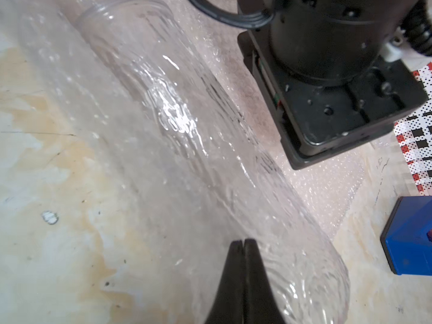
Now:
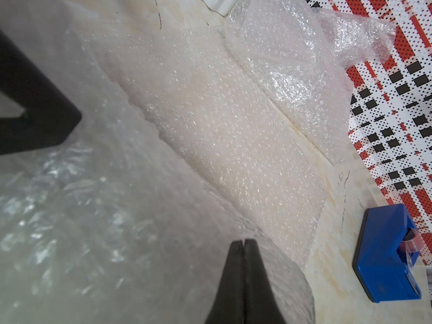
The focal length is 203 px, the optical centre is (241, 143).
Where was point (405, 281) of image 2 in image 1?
[431, 258]
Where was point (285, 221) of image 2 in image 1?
[328, 183]
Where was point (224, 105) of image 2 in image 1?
hidden
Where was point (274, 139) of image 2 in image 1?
hidden
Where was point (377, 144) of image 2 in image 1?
[420, 140]
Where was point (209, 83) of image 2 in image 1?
hidden
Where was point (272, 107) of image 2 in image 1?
hidden
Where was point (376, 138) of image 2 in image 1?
[421, 133]
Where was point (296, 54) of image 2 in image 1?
hidden
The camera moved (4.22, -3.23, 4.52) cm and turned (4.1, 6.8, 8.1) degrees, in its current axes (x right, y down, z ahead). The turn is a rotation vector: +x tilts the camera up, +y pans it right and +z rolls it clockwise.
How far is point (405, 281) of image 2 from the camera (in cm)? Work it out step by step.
Match in image 1: (431, 258)
Lens distortion: small, but non-square pixels can throw off triangulation
Depth ≈ 27.2 cm
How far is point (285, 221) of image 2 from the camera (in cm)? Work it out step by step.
Match in image 1: (328, 183)
Lens distortion: small, but non-square pixels can throw off triangulation
Depth ≈ 25.3 cm
